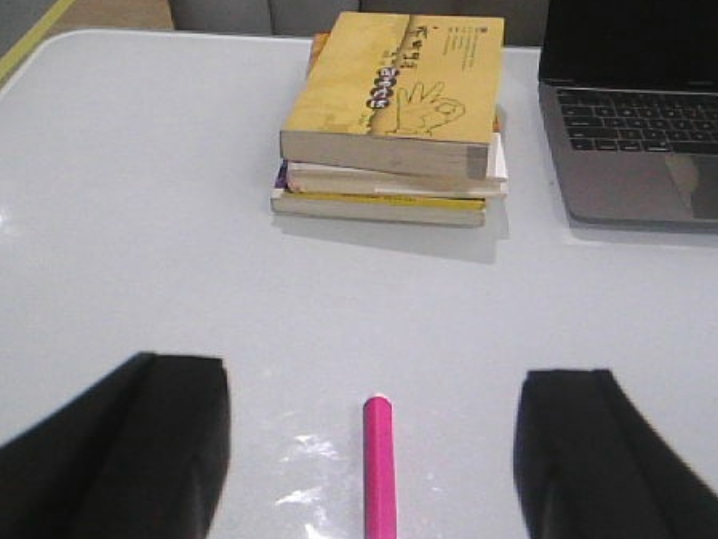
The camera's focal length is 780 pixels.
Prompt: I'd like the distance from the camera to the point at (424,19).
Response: 26.6 inches

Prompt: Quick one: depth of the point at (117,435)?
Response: 3.7 inches

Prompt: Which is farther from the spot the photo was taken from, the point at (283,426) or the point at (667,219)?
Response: the point at (667,219)

